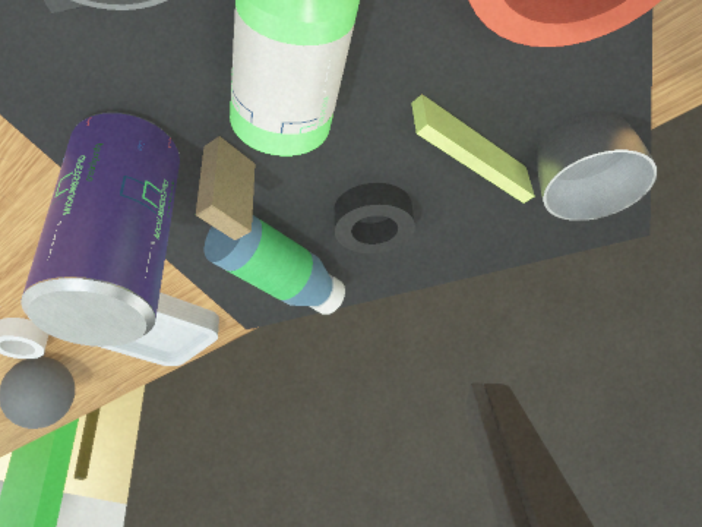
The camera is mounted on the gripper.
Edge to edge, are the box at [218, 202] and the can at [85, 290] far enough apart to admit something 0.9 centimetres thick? yes
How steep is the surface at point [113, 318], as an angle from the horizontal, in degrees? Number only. 0
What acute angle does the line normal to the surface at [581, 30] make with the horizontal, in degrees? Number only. 89
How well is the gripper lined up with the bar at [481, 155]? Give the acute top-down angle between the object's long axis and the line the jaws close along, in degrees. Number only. 38
